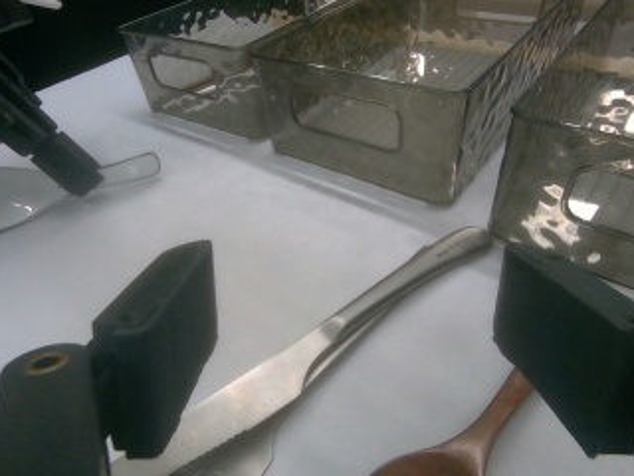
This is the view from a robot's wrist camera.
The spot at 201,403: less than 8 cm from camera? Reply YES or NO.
NO.
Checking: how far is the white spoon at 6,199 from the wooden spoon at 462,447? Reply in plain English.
It comes to 33.5 cm.
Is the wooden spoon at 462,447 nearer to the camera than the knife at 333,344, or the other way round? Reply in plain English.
The wooden spoon is the nearer one.
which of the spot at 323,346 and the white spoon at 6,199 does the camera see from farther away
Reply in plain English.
The white spoon at 6,199 is further.
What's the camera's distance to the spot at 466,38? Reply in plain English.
Looks like 44.8 cm.
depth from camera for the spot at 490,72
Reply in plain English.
The camera is 23.4 cm from the spot at 490,72.
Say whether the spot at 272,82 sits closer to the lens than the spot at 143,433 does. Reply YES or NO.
NO.
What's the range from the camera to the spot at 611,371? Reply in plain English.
It's about 6.7 cm away.
